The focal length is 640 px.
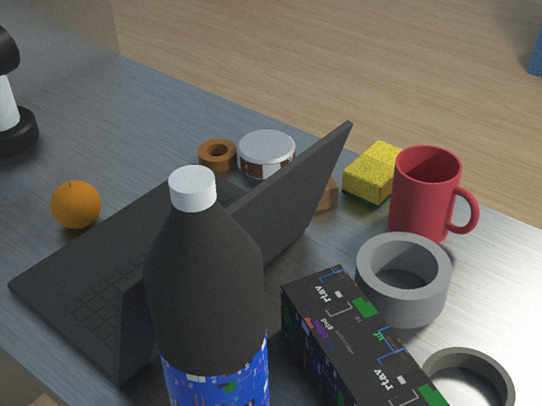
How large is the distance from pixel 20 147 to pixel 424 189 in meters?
0.60

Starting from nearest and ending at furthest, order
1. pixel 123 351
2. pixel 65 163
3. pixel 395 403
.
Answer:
pixel 395 403, pixel 123 351, pixel 65 163

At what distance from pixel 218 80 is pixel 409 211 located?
1.83 meters

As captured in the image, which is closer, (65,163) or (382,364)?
(382,364)

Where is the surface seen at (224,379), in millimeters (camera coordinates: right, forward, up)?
(-35, 488, -135)

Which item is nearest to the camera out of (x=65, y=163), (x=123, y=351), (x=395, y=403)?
(x=395, y=403)

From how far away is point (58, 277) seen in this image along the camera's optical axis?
2.490 ft

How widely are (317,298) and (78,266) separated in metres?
0.31

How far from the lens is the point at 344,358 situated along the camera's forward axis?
59.1 cm

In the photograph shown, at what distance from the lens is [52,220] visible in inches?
33.70

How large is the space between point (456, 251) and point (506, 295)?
0.275 feet

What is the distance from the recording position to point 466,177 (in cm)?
200.8

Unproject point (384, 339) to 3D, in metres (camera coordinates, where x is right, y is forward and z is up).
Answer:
(0.107, 0.606, -0.130)

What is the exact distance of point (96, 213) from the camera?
2.710ft

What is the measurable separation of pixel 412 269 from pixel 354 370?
8.68 inches

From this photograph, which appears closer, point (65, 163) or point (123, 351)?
point (123, 351)

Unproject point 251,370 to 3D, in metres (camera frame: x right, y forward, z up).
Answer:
(-0.016, 0.501, -0.132)

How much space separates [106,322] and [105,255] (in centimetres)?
10.6

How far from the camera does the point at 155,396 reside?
0.65 m

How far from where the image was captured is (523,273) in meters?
0.76

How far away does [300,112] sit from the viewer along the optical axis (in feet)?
7.59

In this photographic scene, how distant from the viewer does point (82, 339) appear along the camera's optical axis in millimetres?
689
